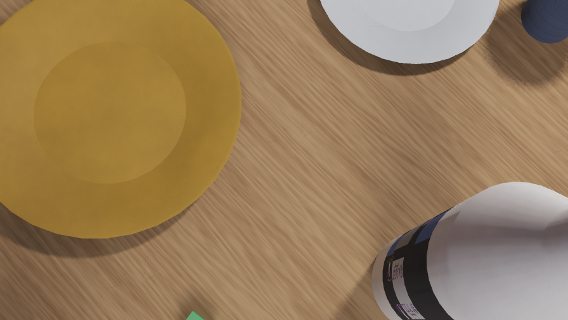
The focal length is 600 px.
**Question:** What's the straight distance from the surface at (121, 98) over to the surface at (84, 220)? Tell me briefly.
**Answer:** Close to 105 mm.

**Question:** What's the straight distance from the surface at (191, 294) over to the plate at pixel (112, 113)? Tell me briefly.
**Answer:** Close to 158 mm.

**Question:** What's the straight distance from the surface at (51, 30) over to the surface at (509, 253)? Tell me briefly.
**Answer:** Close to 399 mm.

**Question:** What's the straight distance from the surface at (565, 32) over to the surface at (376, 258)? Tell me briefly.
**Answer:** Close to 248 mm.

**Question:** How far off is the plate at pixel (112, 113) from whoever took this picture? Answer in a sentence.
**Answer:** I'd estimate 485 mm.

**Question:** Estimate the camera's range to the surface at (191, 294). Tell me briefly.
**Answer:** About 456 mm.

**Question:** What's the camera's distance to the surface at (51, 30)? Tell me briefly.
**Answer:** Depth: 490 mm.

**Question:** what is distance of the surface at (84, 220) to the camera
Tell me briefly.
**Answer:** Roughly 447 mm from the viewpoint.

